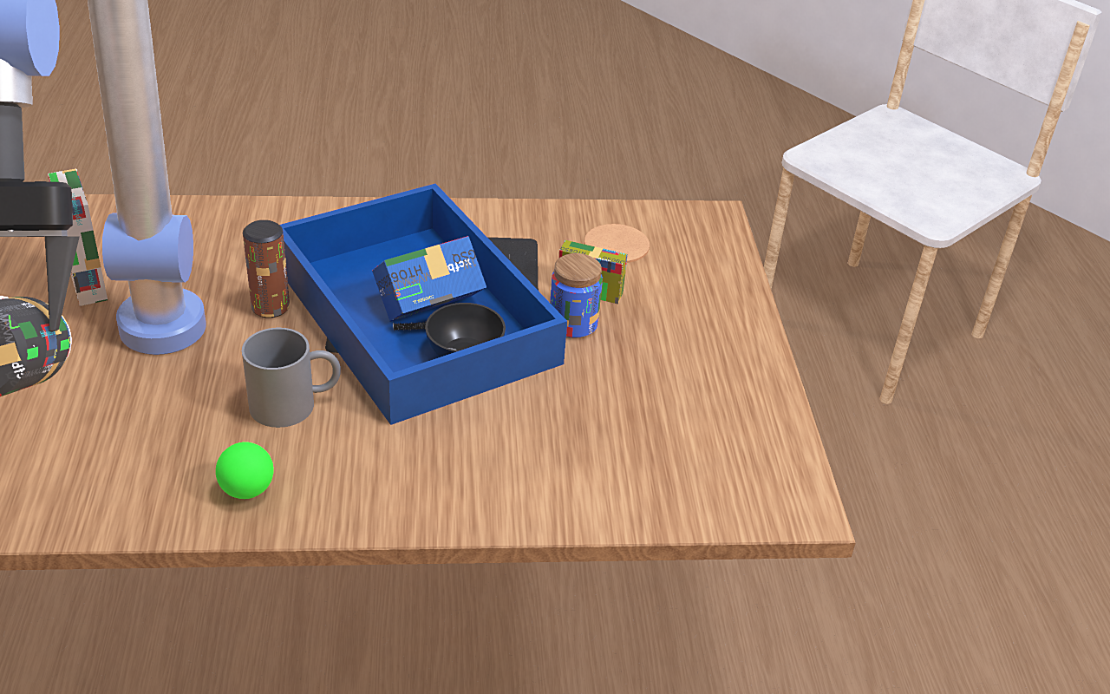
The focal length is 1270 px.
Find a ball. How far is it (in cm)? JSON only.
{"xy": [244, 470], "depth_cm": 146.8}
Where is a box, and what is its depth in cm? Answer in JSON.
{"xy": [428, 278], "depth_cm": 175.0}
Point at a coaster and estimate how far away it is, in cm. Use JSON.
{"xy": [619, 240], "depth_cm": 196.8}
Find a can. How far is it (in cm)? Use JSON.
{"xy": [266, 268], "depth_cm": 172.0}
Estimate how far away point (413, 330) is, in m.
1.769
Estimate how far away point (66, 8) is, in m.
4.226
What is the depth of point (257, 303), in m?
1.759
